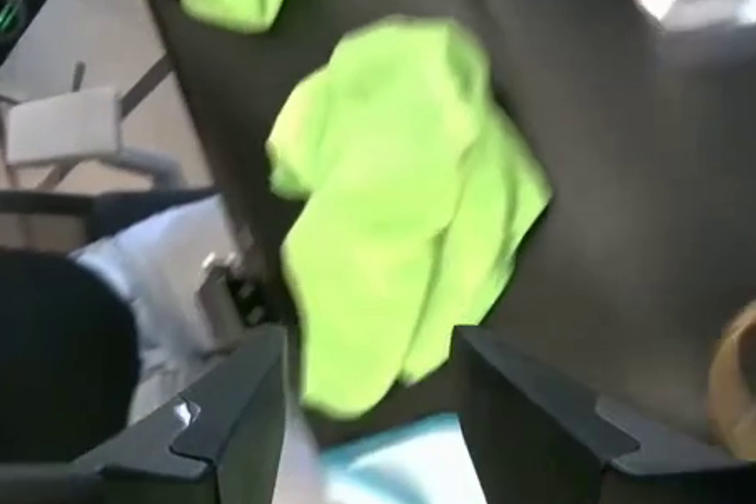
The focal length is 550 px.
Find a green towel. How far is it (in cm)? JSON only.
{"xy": [398, 147], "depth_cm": 25.6}
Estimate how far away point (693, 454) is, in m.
0.060
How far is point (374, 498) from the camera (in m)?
0.320
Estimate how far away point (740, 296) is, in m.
0.245
